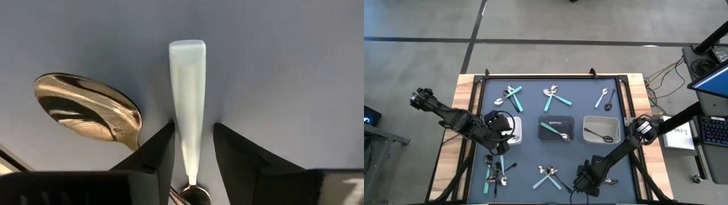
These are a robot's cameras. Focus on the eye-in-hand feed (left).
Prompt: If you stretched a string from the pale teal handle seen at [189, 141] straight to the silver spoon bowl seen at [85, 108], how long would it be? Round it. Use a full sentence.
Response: The actual distance between the pale teal handle seen at [189, 141] and the silver spoon bowl seen at [85, 108] is close to 6 cm.

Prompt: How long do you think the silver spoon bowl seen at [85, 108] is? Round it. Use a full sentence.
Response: Based on the photo, the length of the silver spoon bowl seen at [85, 108] is estimated at 5 cm.

